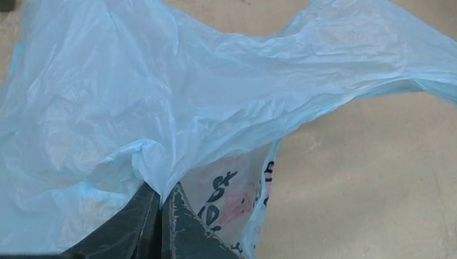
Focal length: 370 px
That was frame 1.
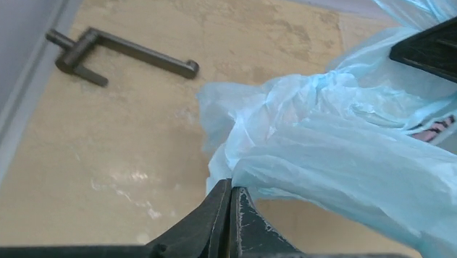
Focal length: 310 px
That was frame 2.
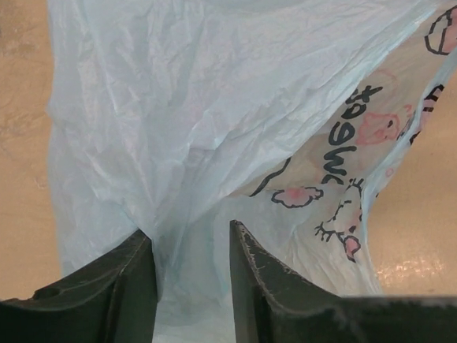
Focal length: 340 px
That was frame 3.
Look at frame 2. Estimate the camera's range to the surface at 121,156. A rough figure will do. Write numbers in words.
four hundred forty-seven millimetres
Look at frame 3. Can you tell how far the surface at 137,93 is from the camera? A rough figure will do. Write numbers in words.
one hundred forty-four millimetres
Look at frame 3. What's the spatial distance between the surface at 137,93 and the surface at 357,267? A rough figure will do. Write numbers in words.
two hundred forty-four millimetres
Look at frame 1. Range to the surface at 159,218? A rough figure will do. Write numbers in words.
one hundred fourteen millimetres
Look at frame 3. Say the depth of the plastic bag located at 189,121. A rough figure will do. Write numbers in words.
one hundred forty-four millimetres
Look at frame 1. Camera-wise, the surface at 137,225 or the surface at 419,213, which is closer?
the surface at 137,225
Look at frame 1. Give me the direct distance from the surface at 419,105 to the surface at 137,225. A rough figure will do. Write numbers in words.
four hundred nineteen millimetres
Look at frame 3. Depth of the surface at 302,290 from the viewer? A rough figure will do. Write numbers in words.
seventy-eight millimetres
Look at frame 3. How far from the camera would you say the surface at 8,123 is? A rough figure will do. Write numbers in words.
three hundred thirty-two millimetres
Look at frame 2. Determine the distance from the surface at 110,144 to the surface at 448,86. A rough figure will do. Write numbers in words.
four hundred nine millimetres
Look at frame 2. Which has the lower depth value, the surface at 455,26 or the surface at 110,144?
the surface at 455,26
